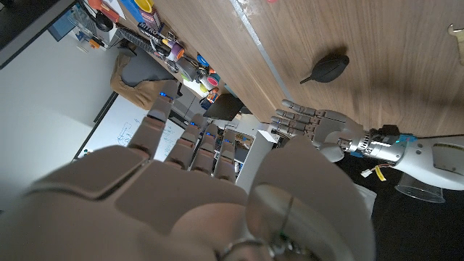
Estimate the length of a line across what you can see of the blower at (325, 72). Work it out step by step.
Physical span ≈ 5.2 cm
Endpoints: (316, 63), (333, 79)
Span in pixels = √((333 − 316)² + (79 − 63)²) = 23 px
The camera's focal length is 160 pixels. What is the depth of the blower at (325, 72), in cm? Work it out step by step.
Depth = focal length × physical span / span in pixels = 160 × 5.2 / 23 = 36.2 cm
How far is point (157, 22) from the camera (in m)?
0.735
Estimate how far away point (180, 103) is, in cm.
231.5
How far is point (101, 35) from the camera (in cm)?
133.1
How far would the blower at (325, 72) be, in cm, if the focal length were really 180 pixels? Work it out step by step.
Depth = focal length × physical span / span in pixels = 180 × 5.2 / 23 = 40.7 cm
